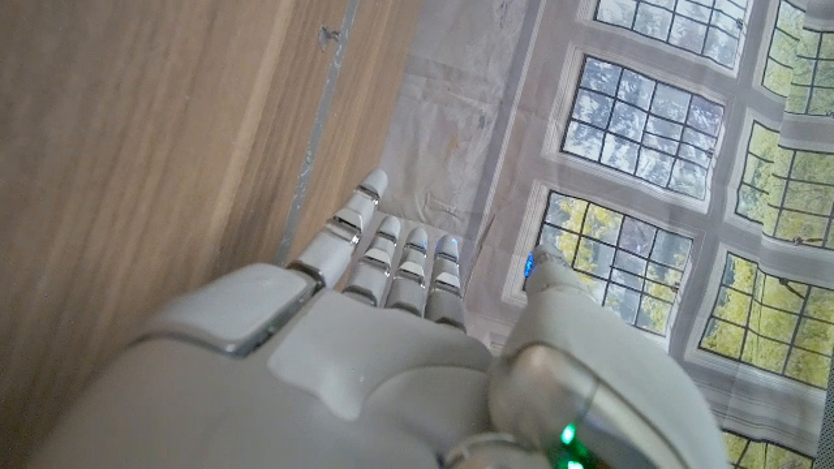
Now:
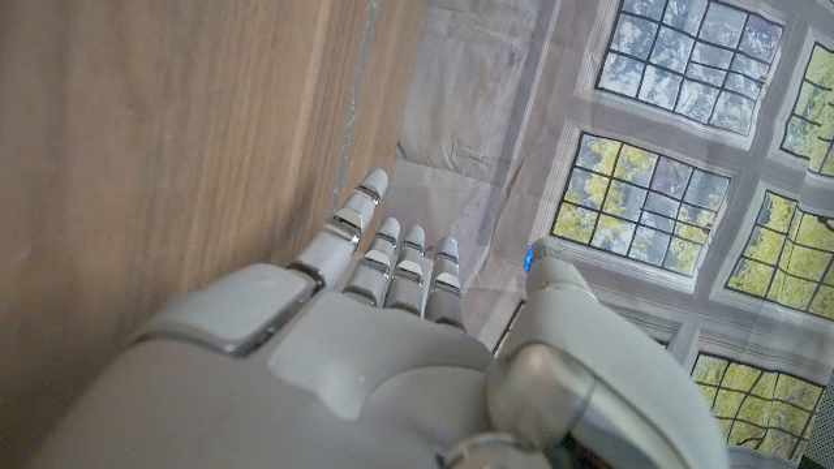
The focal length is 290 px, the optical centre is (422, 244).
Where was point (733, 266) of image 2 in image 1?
[704, 326]
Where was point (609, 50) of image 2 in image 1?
[571, 118]
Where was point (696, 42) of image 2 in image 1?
[649, 115]
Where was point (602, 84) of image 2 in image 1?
[567, 147]
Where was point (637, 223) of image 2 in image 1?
[608, 280]
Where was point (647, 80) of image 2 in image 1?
[607, 146]
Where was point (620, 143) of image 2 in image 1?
[587, 203]
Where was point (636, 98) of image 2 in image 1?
[599, 162]
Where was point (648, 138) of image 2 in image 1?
[612, 199]
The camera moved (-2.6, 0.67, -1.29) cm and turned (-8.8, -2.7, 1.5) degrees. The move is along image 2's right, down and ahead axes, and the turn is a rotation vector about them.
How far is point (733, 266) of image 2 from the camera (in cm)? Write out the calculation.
Same point in image 1: (704, 326)
Lens distortion: small
Corrected for the turn = (704, 326) rotated by (8.8, 2.7, -1.5) degrees = (724, 275)
Disparity in x = 724 - 733 = -9 px, too small to triangulate
Estimated depth ≈ 50.5 cm
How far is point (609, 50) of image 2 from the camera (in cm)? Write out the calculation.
Same point in image 1: (571, 118)
Lens distortion: small, but non-square pixels can throw off triangulation
Estimated depth ≈ 45.9 cm
